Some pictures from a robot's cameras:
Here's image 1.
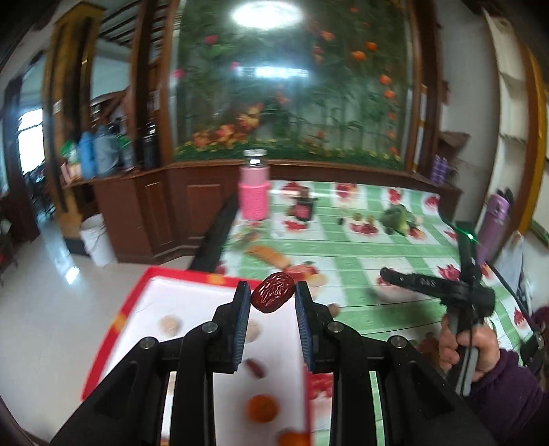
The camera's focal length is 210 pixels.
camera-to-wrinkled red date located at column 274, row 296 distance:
4.4 in
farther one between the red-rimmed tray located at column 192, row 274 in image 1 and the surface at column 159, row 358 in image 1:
the red-rimmed tray located at column 192, row 274 in image 1
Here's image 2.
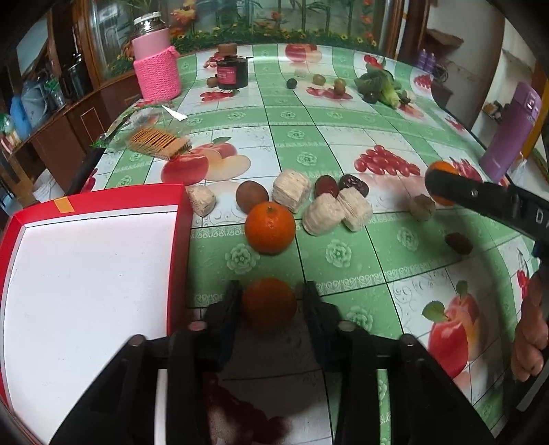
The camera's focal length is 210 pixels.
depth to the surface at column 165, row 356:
2.5 in
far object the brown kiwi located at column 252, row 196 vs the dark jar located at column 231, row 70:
the dark jar
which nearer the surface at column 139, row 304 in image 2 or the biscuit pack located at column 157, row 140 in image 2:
the surface at column 139, row 304 in image 2
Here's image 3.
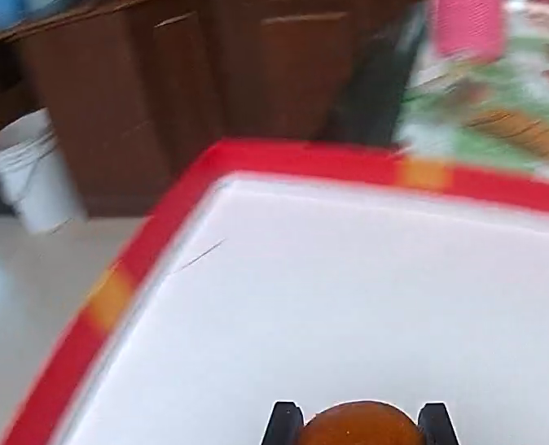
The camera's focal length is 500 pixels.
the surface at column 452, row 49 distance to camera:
18.2 in
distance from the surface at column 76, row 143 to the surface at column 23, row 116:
18.6 in
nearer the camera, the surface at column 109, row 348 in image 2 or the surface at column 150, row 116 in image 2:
the surface at column 109, row 348 in image 2
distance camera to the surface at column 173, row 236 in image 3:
10.4 in
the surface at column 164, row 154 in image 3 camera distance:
59.0 in
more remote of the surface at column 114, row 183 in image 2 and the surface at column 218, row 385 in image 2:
the surface at column 114, row 183 in image 2
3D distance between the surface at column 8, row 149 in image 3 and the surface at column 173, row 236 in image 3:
63.9 in
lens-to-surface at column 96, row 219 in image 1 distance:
53.0 in
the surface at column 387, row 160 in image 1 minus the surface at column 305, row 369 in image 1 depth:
45.1 in
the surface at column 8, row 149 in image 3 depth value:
62.6 in
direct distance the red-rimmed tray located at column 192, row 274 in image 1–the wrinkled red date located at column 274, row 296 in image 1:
10.1 in
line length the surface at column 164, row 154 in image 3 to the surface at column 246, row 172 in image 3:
49.4 in
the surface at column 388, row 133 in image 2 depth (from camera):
9.5 in
